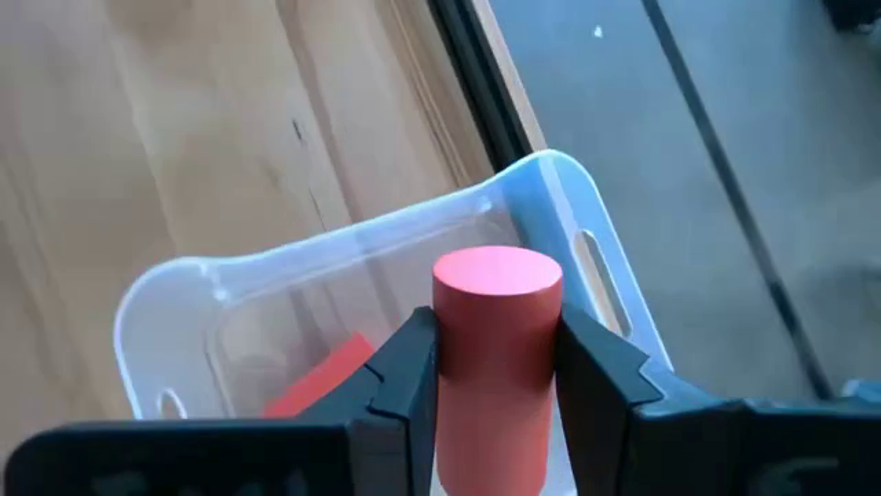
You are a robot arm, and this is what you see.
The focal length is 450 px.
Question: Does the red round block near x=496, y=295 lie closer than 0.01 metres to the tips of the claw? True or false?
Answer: False

